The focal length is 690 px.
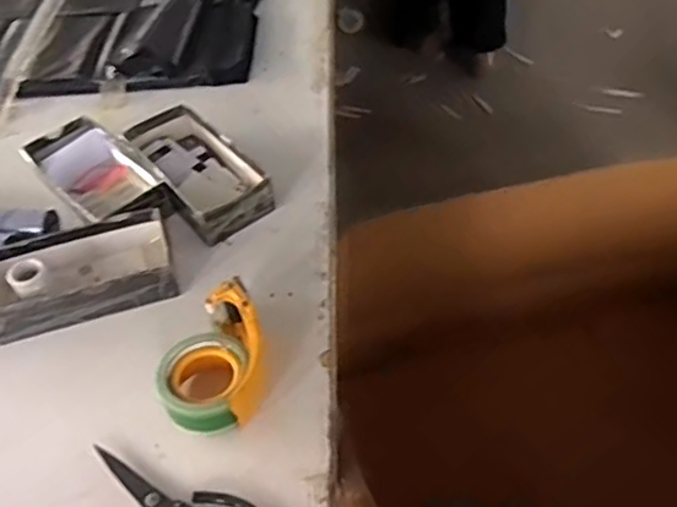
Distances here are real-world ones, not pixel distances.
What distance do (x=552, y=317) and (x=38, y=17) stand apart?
1236 mm

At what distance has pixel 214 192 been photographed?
3.069 ft

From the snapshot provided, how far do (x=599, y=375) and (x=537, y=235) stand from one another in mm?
353

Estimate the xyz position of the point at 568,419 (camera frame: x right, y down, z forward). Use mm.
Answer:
(529, 383, 1600)

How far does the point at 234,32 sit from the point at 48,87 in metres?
0.327

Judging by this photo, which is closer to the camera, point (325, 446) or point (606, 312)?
point (325, 446)

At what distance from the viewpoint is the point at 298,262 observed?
0.848 metres

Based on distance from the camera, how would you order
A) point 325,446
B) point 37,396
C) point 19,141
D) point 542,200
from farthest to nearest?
point 542,200, point 19,141, point 37,396, point 325,446

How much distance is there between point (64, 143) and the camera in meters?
0.963

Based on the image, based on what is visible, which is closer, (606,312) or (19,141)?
(19,141)

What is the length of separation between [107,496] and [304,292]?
300 mm

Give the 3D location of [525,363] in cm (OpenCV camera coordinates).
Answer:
(43.8, 25.7, 162.6)

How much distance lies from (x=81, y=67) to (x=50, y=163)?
0.906 feet

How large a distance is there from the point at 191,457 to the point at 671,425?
1.225 meters

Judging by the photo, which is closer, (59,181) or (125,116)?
(59,181)

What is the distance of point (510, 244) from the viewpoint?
155.8cm

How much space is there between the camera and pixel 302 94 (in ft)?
3.605

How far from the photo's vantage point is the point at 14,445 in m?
0.714

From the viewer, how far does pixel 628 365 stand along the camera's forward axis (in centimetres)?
154.4

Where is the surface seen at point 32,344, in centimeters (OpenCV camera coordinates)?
(-35.9, 10.7, 81.5)

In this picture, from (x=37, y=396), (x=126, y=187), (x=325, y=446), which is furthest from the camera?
(x=126, y=187)

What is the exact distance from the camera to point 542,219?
1.507m

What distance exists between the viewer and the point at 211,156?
0.973 metres
